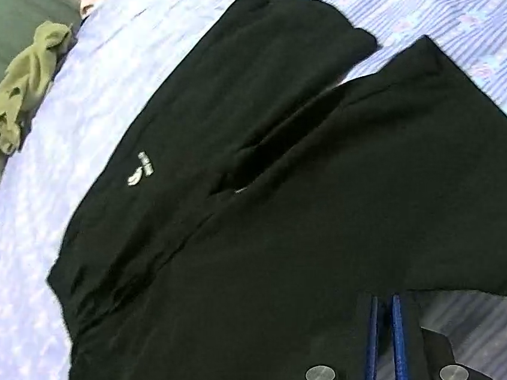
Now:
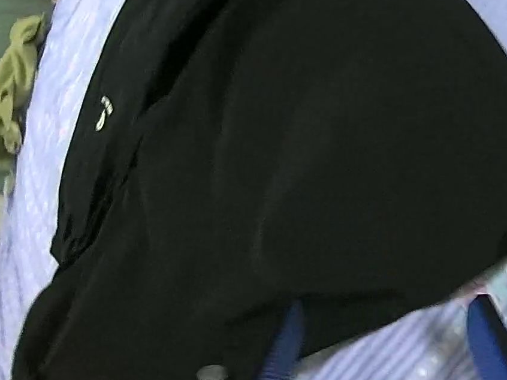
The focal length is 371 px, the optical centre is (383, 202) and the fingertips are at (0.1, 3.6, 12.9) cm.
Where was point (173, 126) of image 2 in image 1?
[244, 221]
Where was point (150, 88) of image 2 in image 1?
[224, 176]
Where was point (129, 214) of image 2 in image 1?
[177, 292]
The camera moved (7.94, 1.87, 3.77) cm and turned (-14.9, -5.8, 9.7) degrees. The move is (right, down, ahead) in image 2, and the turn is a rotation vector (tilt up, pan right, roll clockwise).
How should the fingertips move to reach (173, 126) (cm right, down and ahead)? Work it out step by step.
In image 1: (244, 221)
Lens distortion: too large to triangulate
Depth: about 24.8 cm
Right of the camera: about -16.2 cm
Down from the camera: about -5.9 cm
Offset = (right, down, depth) - fingertips = (-16.2, -5.9, 24.8) - (0.1, 3.6, 12.9) = (-16.3, -9.5, 11.9) cm
Between the fingers? no
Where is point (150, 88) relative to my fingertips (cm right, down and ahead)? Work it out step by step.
In image 1: (224, 176)
Lens distortion: too large to triangulate
Depth: about 25.6 cm
Right of the camera: about -19.6 cm
Down from the camera: about -9.6 cm
Offset = (right, down, depth) - fingertips = (-19.6, -9.6, 25.6) - (0.1, 3.6, 12.9) = (-19.7, -13.2, 12.7) cm
Between the fingers? no
